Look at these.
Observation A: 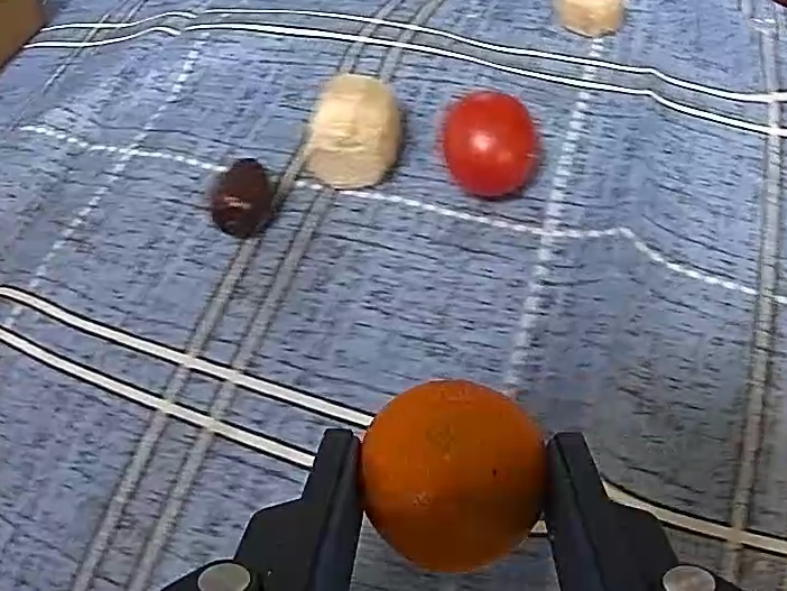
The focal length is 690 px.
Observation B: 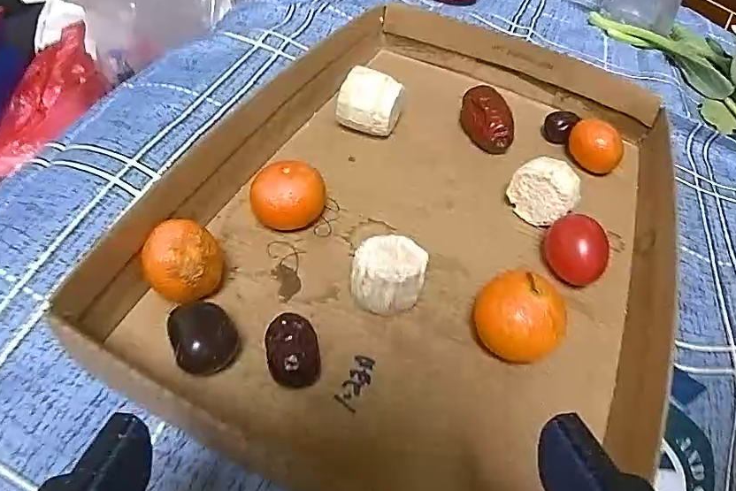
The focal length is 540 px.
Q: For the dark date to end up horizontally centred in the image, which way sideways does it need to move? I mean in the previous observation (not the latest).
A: right
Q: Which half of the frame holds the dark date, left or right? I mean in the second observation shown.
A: right
